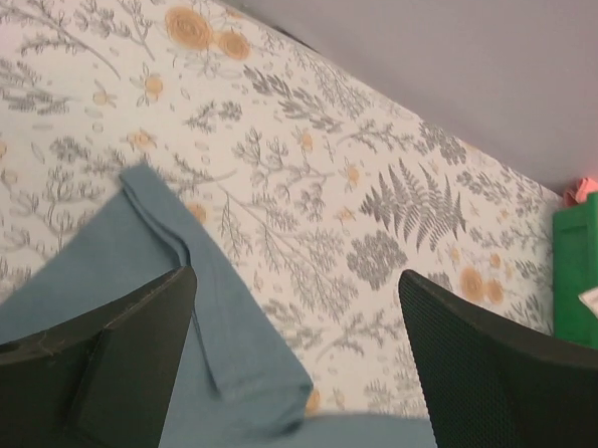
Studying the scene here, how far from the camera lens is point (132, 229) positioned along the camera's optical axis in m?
0.273

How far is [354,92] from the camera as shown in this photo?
1.357ft

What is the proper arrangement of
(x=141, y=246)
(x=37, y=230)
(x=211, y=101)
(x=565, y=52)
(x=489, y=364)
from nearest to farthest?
(x=489, y=364) < (x=37, y=230) < (x=141, y=246) < (x=211, y=101) < (x=565, y=52)

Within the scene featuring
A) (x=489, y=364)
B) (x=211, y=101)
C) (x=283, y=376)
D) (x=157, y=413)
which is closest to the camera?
(x=489, y=364)

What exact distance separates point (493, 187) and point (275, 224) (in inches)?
12.70

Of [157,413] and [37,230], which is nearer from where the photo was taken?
[157,413]

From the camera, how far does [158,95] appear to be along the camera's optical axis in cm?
30.5

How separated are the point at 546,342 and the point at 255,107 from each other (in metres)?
0.309

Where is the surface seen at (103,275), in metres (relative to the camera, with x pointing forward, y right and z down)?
(0.258, -0.130, 0.034)

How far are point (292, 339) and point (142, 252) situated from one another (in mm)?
135

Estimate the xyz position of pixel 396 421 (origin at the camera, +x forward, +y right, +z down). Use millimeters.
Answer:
(349, 87, 177)

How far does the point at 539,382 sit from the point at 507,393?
1.1 centimetres

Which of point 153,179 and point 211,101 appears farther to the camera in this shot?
point 211,101

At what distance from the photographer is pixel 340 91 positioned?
403 millimetres

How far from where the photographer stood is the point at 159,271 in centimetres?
27.7

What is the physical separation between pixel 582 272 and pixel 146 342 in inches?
21.81

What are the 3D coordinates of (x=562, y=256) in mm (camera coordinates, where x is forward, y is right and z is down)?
(525, 354, 44)

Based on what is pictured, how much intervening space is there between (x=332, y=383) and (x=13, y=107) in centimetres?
30.7

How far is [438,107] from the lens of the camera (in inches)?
18.28

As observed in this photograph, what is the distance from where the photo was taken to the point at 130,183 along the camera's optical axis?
10.86 inches

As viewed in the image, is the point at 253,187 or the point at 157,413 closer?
the point at 157,413

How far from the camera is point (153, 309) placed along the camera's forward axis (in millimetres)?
108

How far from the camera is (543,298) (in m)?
0.507
